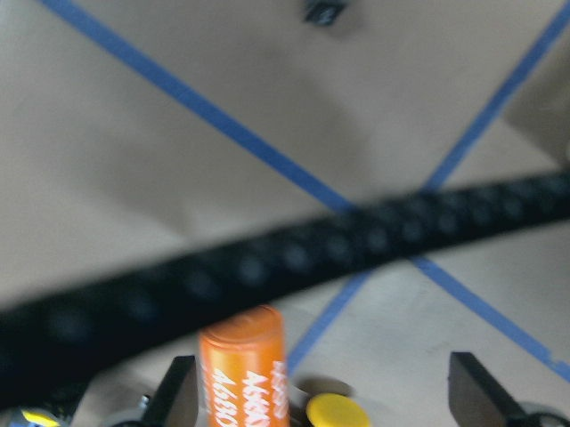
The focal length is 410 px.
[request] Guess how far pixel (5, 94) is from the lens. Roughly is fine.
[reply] Around 21 cm.
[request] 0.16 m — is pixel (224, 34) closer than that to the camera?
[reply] No.
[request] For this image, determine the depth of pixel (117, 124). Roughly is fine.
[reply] I'd say 22 cm.
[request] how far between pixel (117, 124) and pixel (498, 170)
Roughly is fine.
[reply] ~22 cm
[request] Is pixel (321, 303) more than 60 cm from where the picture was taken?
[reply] No.
